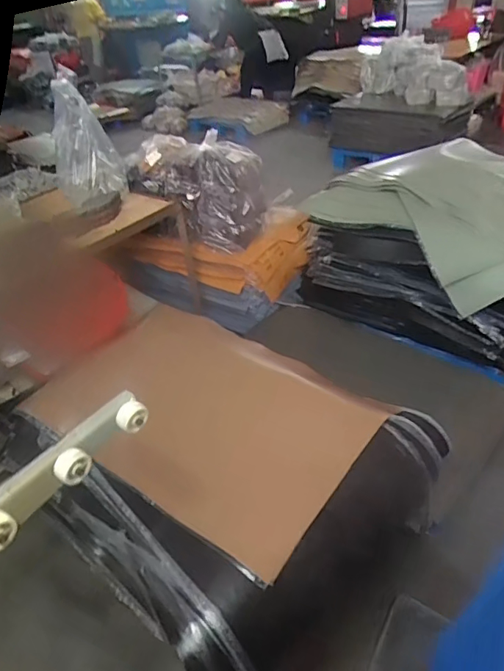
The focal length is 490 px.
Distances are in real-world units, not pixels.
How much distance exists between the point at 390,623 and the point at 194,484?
62.3 centimetres

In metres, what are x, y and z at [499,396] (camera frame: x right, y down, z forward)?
(0.838, 0.207, 1.647)

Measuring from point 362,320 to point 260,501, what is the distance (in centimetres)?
122.0

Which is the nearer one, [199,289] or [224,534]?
[224,534]

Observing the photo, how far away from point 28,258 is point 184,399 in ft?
2.512

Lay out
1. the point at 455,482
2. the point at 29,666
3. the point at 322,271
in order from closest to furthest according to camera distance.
the point at 29,666 < the point at 455,482 < the point at 322,271

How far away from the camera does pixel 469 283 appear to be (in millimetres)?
1446

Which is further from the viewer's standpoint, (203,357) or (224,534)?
(203,357)

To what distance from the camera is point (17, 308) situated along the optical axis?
167.4cm

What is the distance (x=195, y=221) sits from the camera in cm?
195.9

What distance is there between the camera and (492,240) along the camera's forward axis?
1419 millimetres

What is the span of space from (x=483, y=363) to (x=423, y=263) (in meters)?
0.469

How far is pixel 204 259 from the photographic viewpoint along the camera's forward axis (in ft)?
6.617

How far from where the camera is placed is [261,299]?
2.084 m

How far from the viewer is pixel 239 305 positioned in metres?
2.091

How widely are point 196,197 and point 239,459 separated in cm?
116.4

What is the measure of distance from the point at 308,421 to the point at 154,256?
47.49 inches

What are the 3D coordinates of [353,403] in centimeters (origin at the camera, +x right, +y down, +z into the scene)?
(24.2, 16.2, 115.9)

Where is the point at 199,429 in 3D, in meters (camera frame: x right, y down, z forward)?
(-0.135, 0.240, 1.249)

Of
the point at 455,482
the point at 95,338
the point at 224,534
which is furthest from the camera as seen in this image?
the point at 95,338

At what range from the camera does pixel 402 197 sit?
1.684m

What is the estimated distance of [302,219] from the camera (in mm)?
1995
